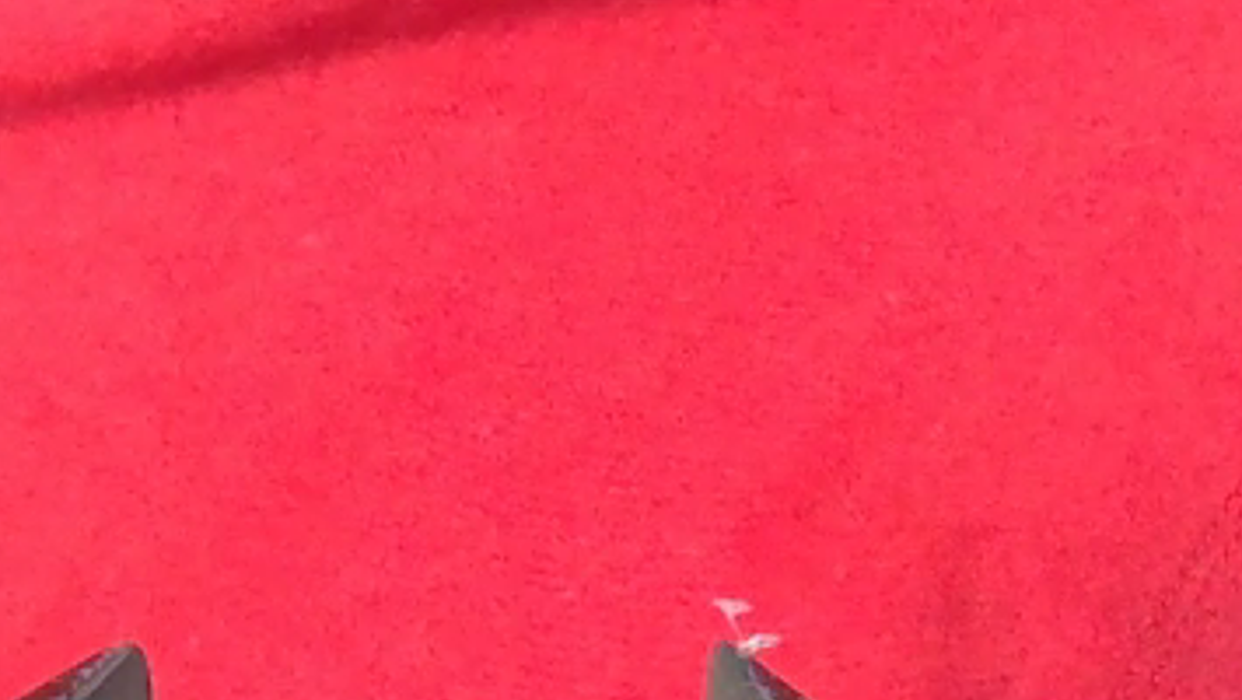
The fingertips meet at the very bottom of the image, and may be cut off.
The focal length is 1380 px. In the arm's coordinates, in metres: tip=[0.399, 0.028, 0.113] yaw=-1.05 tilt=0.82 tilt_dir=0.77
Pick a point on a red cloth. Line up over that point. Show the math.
Red cloth: pixel (358, 197)
Spot straight below the gripper: (588, 573)
Gap right in the picture ≈ -0.041 m
Gap up in the picture ≈ 0.067 m
Picture right, in the arm's axes = (cos(yaw), sin(yaw)) = (cos(-1.05), sin(-1.05)) = (0.498, -0.867)
Picture up, in the arm's axes = (-sin(yaw), cos(yaw)) = (0.867, 0.498)
Move = gap right * picture right + gap up * picture up = -0.041 * (0.498, -0.867) + 0.067 * (0.867, 0.498) = (0.038, 0.069) m
New position = tip + move = (0.399, 0.028) + (0.038, 0.069) = (0.437, 0.097) m
Length of the move = sqrt(0.038^2 + 0.069^2) = 0.079 m
Lined up already (within 0.02 m)? 0.079 >= 0.02, so no
